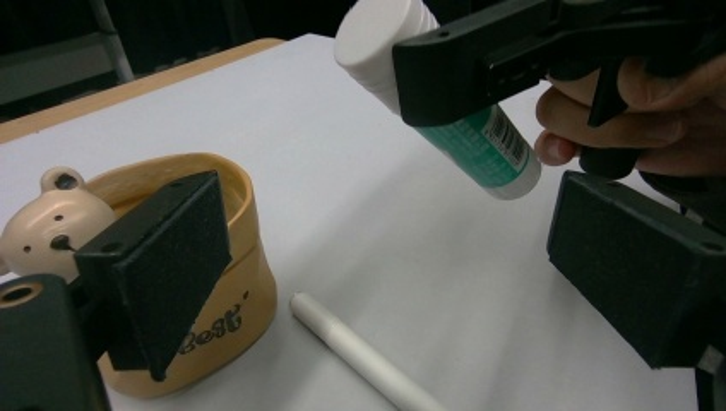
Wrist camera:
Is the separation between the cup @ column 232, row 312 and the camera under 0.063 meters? No.
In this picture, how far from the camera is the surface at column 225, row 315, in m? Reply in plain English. The camera is separated from the surface at column 225, row 315 by 0.153 meters.
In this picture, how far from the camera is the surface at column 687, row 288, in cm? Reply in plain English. The surface at column 687, row 288 is at a depth of 6.1 centimeters.
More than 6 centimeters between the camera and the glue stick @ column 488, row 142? Yes.
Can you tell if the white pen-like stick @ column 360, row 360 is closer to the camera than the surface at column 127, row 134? Yes.
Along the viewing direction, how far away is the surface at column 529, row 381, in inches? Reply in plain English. The distance from the camera to the surface at column 529, row 381 is 6.7 inches.
